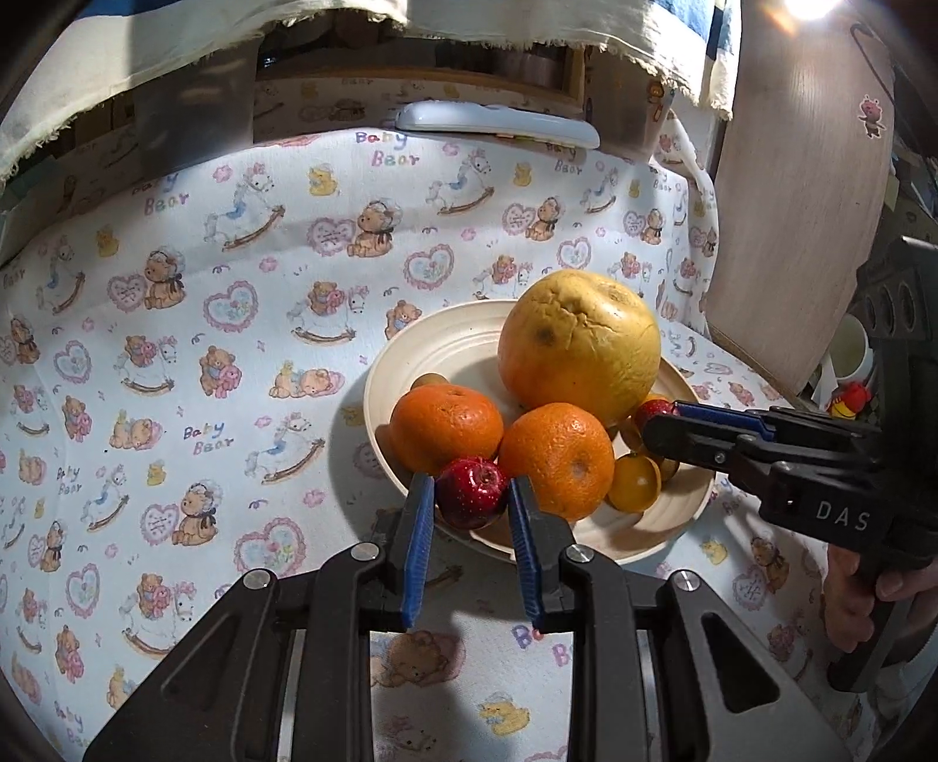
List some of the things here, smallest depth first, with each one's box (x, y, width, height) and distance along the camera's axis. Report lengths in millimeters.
orange fruit: [498, 403, 116, 119]; 131 mm
orange fruit: [389, 383, 115, 94]; 139 mm
orange fruit: [608, 453, 53, 60]; 146 mm
large yellow pomelo: [498, 269, 163, 158]; 151 mm
beige plate: [363, 300, 351, 264]; 233 mm

